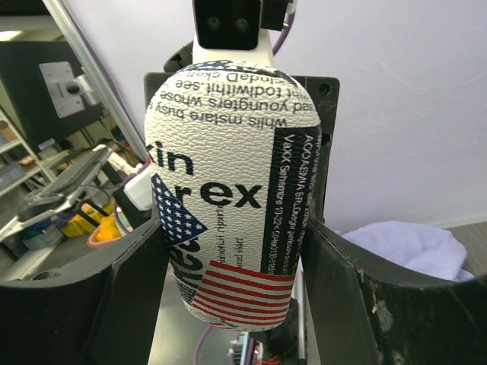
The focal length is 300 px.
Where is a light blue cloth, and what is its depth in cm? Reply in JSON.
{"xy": [428, 250], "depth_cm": 54.3}
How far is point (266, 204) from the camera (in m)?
0.105
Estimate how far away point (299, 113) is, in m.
0.090
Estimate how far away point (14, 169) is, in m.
3.195
